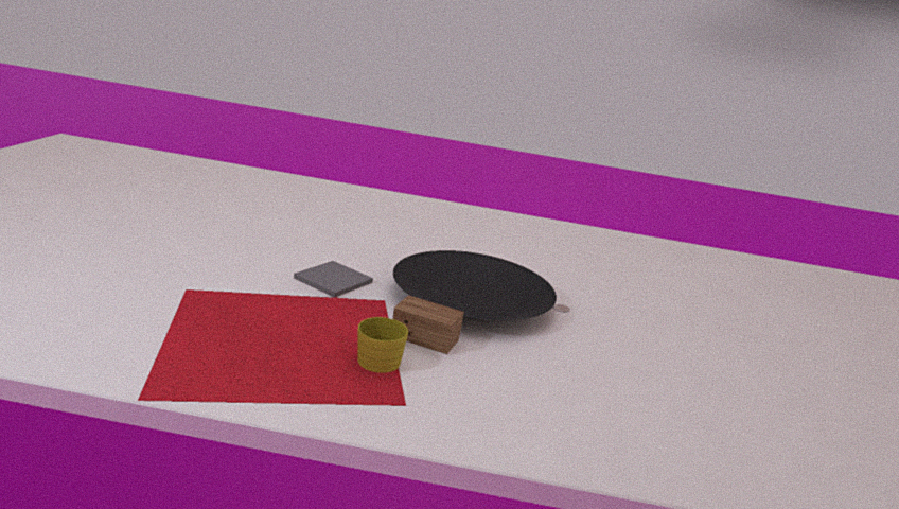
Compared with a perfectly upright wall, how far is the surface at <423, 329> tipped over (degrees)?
around 0°
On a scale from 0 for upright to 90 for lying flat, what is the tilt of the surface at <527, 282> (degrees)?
around 62°
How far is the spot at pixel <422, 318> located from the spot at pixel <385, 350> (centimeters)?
around 8.6 centimetres
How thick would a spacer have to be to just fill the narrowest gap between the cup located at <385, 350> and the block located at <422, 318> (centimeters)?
around 3.3 centimetres
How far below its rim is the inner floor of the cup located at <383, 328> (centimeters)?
around 4.0 centimetres
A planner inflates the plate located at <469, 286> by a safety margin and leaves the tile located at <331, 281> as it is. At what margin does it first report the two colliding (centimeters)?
around 3.4 centimetres
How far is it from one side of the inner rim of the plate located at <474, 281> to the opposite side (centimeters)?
around 24.1 centimetres
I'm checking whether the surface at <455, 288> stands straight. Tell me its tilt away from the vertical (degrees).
around 90°
